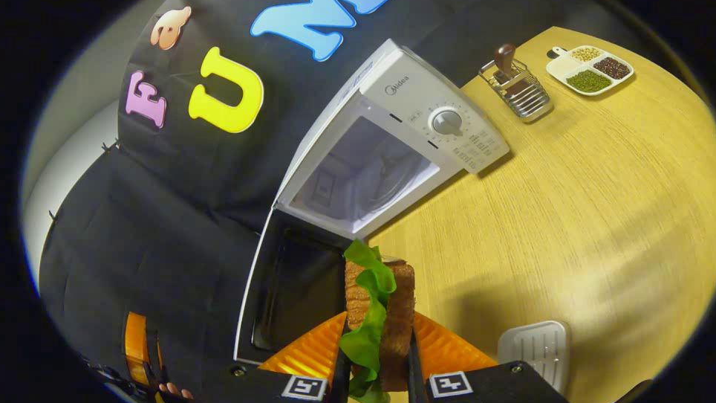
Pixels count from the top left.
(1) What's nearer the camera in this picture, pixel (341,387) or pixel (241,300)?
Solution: Pixel (341,387)
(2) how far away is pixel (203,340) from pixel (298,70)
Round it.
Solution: 52 inches
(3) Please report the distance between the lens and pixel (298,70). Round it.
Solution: 23 inches
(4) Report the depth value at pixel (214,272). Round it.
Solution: 42 inches
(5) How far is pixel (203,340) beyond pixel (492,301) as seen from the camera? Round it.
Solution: 21 inches
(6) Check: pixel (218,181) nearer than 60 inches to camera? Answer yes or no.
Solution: Yes
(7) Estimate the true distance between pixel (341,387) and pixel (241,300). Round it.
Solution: 49 inches
